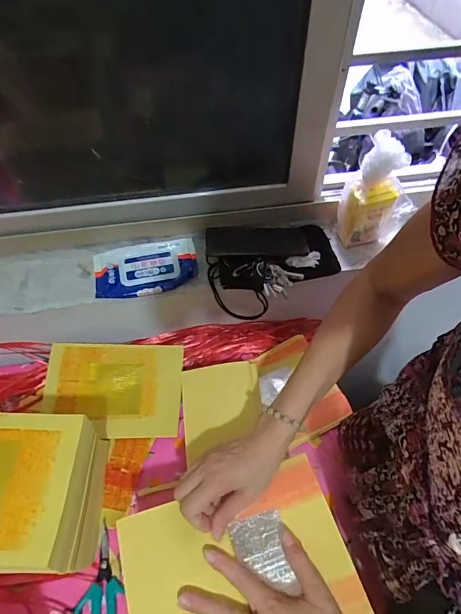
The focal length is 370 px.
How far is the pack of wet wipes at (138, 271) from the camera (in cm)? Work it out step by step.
Endpoints: (94, 278), (197, 260)
Actual size ~ 17.5 cm
Size in the image = sqrt((197 - 94)**2 + (278 - 260)**2) = 105 px
Depth = focal length * actual size / size in the image = 370 * 17.5 / 105 = 61.7 cm
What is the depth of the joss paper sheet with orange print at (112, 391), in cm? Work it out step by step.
Endpoints: (43, 393), (181, 393)
Actual size ~ 23.6 cm
Size in the image = 181 - 43 = 138 px
Depth = focal length * actual size / size in the image = 370 * 23.6 / 138 = 63.3 cm
